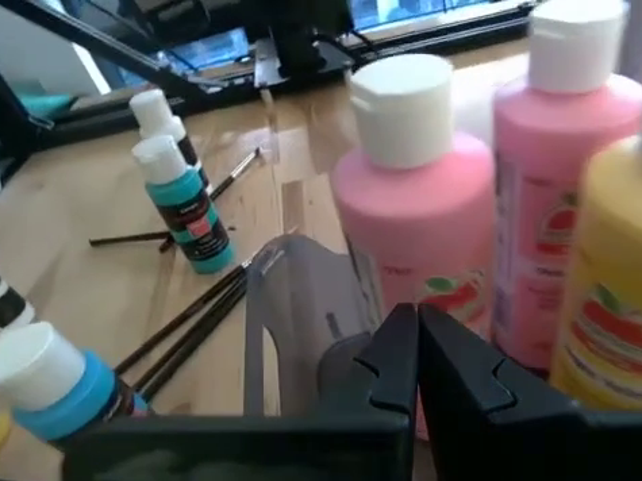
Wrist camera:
the white cap near (400, 87) depth estimate = 11 cm
